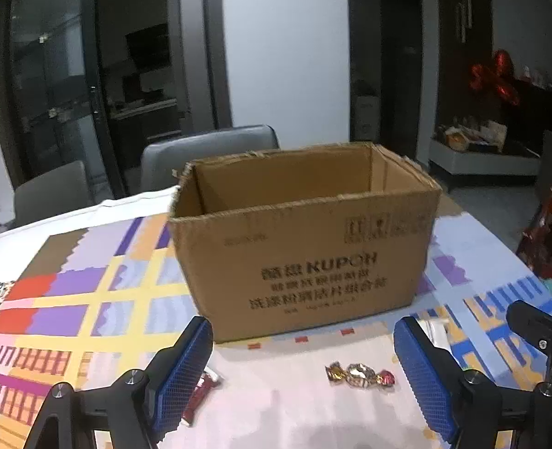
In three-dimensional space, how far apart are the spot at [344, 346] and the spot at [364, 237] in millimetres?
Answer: 119 millimeters
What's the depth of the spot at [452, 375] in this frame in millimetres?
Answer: 66 millimeters
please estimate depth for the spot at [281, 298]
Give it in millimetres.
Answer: 252 millimeters
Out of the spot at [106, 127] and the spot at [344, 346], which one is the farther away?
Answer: the spot at [106, 127]
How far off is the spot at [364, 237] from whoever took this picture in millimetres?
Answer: 227 millimeters
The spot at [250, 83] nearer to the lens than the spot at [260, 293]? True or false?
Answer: false
